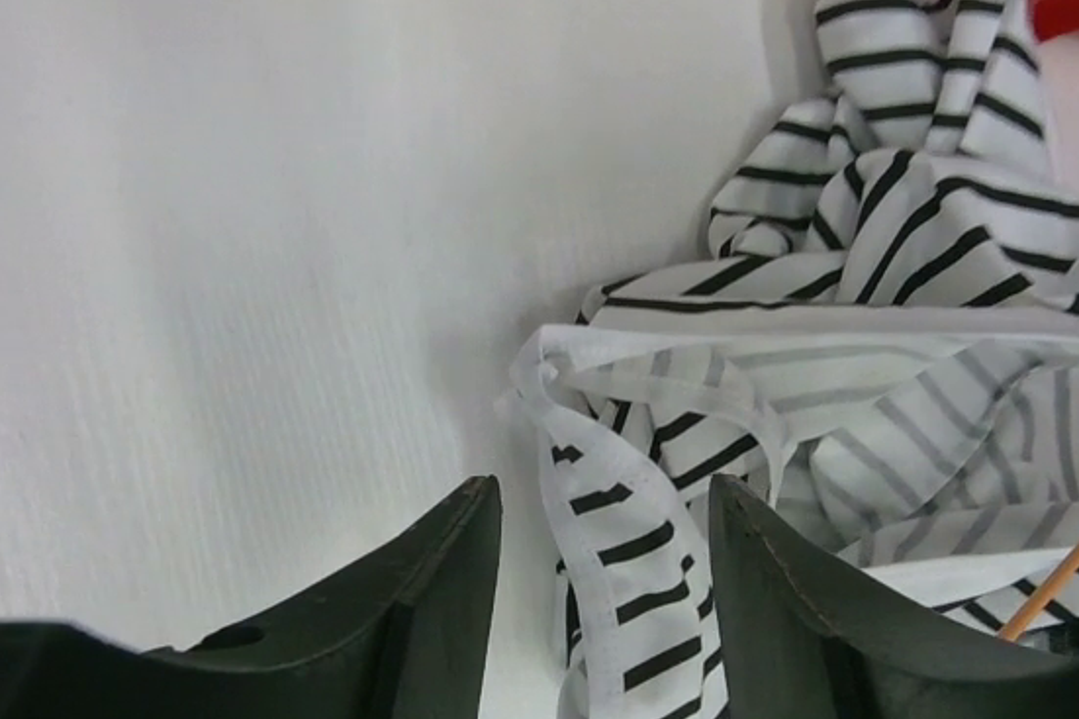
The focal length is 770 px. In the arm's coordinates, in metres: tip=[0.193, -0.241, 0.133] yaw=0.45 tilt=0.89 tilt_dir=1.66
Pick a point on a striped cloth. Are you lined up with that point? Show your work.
Striped cloth: at (915, 341)
Spot straight below the gripper: (459, 432)
Gap right in the image ≈ 0.126 m
Gap up in the image ≈ 0.031 m
Image right, in the arm's axes = (cos(yaw), sin(yaw)) = (cos(0.45), sin(0.45)) = (0.900, 0.435)
Image up, in the arm's axes = (-sin(yaw), cos(yaw)) = (-0.435, 0.900)
Move = gap right * image right + gap up * image up = 0.126 * (0.900, 0.435) + 0.031 * (-0.435, 0.900) = (0.100, 0.083) m
New position = tip + move = (0.193, -0.241) + (0.100, 0.083) = (0.293, -0.158) m
Distance to move = sqrt(0.100^2 + 0.083^2) = 0.130 m
Lined up (within 0.02 m)? 0.130 >= 0.02, so no
